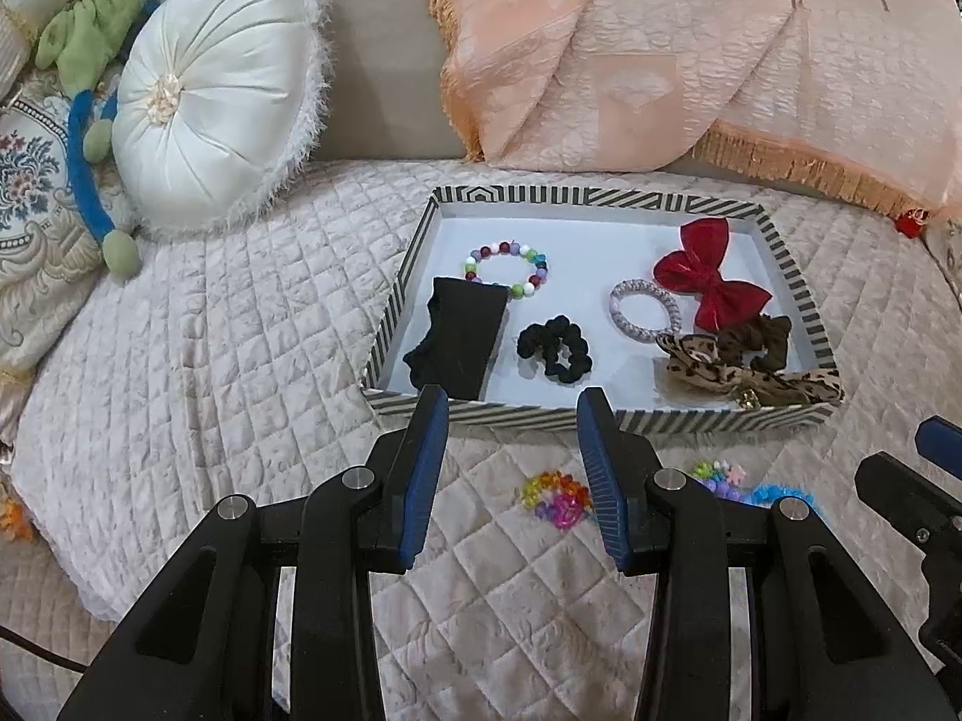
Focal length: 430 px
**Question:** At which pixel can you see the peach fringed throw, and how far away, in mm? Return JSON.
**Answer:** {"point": [689, 19], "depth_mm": 350}

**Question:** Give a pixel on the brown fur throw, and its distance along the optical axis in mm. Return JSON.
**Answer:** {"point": null, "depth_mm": null}

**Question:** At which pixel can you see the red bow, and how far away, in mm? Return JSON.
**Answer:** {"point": [707, 279], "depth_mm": 320}

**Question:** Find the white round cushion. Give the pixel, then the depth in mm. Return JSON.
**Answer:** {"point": [218, 99], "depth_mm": 363}

